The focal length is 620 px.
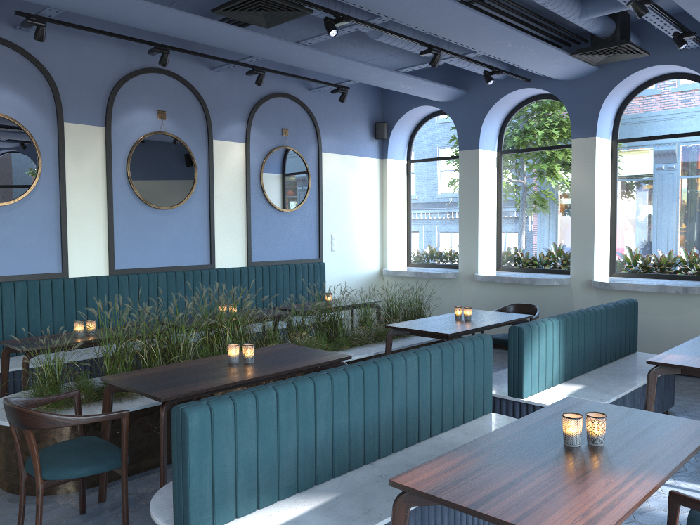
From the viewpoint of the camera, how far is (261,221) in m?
7.93

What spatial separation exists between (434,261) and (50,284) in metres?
5.52

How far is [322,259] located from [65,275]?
139 inches

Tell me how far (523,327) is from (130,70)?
193 inches

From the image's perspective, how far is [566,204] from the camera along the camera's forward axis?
8106 millimetres

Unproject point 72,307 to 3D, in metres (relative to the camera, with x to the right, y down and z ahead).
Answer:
(-2.74, 0.44, 6.17)

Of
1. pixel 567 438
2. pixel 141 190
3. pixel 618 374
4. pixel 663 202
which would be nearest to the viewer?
pixel 567 438

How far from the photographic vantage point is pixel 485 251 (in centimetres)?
862

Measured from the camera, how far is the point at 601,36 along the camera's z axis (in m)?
6.38

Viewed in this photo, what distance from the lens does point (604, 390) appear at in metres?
4.48

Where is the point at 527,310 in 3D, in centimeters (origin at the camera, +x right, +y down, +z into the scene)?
(192, 52, 675)

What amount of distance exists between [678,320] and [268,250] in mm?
4866

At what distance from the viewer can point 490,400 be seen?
3.93m

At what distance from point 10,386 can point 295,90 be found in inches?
195

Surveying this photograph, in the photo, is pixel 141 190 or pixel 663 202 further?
pixel 663 202

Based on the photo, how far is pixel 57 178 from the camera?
610cm

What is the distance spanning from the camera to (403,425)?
10.8 feet

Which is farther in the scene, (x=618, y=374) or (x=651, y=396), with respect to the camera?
(x=618, y=374)

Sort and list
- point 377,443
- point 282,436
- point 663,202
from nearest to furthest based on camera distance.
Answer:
point 282,436, point 377,443, point 663,202

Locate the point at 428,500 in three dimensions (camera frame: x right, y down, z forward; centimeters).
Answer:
(26, 78, 205)

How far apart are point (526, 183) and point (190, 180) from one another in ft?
14.6

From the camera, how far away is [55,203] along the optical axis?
20.0 feet

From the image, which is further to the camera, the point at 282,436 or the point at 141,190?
the point at 141,190
